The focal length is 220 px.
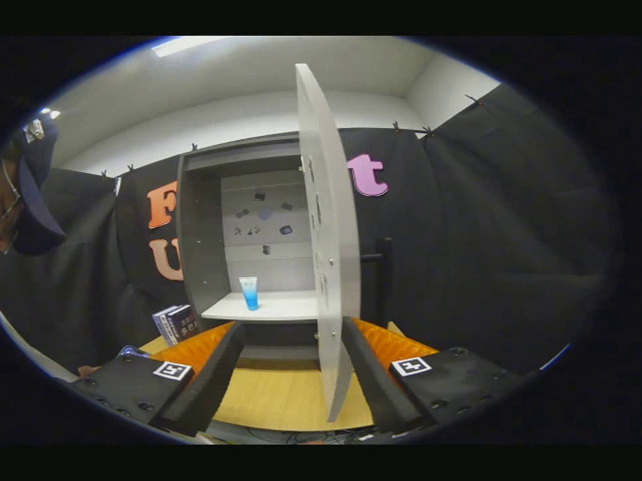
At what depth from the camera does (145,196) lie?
2.746 ft

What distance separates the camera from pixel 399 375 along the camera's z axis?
70mm

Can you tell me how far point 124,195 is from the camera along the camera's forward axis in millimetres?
826

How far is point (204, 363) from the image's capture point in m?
0.08

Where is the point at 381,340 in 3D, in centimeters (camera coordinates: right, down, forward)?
(3.7, 6.5, 11.2)

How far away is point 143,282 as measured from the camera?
0.81 meters

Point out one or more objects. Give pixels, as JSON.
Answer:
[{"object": "dark box", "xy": [178, 322]}, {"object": "wooden tabletop", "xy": [279, 397]}, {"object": "cabinet door", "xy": [330, 254]}, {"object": "blue tube", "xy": [248, 293]}, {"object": "pale shelf", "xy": [287, 308]}, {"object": "grey cabinet", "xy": [201, 233]}]

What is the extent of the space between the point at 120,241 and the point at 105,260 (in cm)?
15.1

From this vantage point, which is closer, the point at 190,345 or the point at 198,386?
the point at 198,386

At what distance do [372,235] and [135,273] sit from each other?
3.789 feet

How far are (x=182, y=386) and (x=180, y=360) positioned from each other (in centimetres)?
2.7

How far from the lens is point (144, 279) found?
2.671 feet

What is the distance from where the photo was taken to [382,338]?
113 mm

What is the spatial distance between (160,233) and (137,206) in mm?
252

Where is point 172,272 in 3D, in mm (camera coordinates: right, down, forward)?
(-679, 164, 831)

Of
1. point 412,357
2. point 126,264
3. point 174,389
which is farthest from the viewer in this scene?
point 126,264

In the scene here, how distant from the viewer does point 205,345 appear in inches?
3.82
